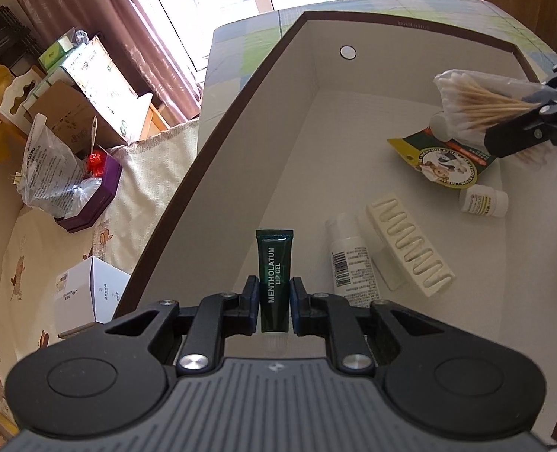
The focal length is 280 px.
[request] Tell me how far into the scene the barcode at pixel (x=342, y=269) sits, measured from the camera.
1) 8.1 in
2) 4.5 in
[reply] 1)
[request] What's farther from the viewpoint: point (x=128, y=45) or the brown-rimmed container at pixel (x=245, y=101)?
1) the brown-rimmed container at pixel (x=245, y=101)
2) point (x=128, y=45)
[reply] 2)
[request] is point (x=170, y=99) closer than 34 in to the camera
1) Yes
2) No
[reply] 2)
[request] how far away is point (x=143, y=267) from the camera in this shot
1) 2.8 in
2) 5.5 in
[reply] 2)
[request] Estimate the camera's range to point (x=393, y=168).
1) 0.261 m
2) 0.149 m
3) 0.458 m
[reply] 1)
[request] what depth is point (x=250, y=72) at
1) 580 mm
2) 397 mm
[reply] 2)
